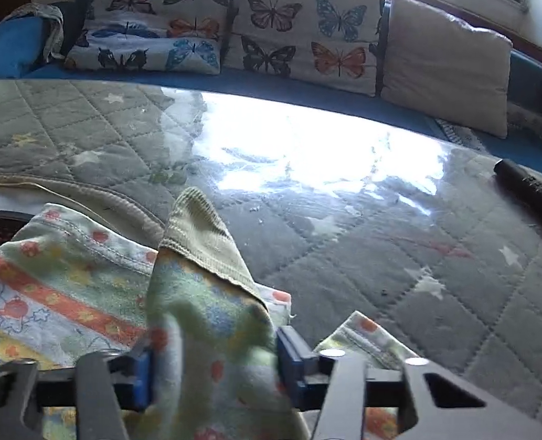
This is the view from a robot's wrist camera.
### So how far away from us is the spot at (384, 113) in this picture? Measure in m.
1.37 m

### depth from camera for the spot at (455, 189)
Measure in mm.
323 mm

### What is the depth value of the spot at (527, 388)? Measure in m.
0.17 m

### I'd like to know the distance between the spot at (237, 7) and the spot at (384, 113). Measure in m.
0.70 m

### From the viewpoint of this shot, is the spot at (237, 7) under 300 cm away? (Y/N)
Y

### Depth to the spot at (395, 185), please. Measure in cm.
30 cm

